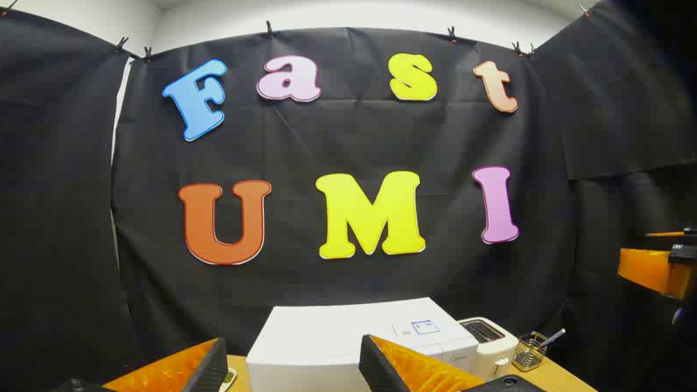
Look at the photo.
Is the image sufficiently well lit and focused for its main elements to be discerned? Yes, the image is adequately lit and its main elements are clearly discernible.
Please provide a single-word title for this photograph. Lettering
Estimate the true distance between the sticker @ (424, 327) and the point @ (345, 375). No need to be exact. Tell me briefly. It's about 193 millimetres.
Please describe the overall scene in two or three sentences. Large colourful letters spelling "Fast UMI" are attached to a black cloth backdrop held up by clips. In front of the backdrop, a large white box-shaped object, a smaller white appliance resembling a toaster and a wire holder stand on a wooden surface. Orange and black gripper fingers are visible along the lower edge of the view.
